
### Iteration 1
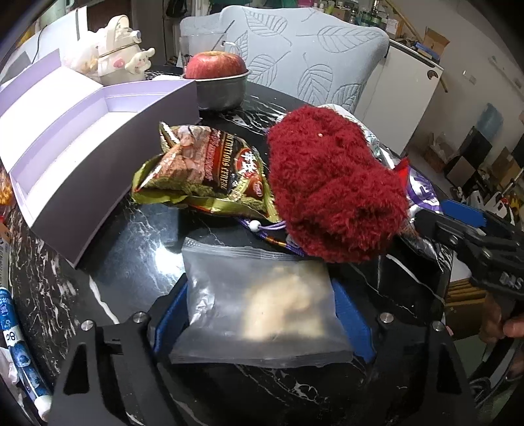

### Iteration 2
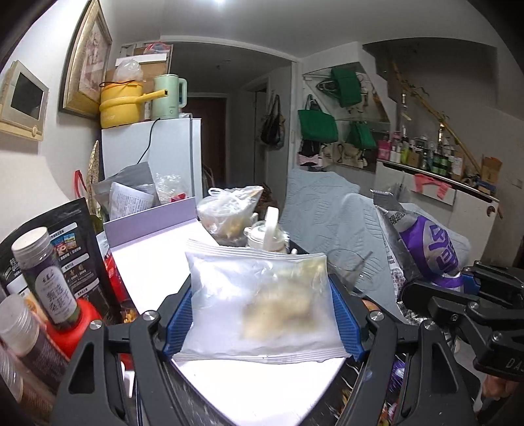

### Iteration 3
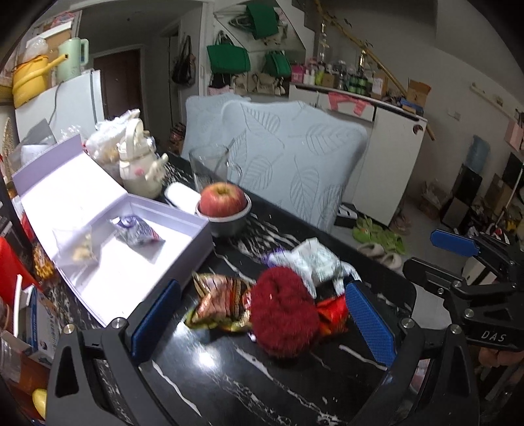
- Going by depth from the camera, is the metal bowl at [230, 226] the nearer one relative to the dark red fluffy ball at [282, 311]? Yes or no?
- No.
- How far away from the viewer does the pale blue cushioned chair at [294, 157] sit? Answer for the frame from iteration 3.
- It's 51.6 centimeters away.
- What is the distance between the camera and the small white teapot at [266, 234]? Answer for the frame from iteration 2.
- Around 38.1 centimeters.
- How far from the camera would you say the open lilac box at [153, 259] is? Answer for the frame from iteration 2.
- Around 34.8 centimeters.
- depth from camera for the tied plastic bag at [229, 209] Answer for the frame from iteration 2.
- It's roughly 47.9 centimeters from the lens.
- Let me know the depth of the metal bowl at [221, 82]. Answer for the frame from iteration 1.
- 19.0 centimeters, roughly.
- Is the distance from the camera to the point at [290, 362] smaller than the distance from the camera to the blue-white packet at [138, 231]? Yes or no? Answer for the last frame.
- Yes.
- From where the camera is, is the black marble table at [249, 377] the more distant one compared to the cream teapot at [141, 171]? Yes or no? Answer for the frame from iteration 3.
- No.
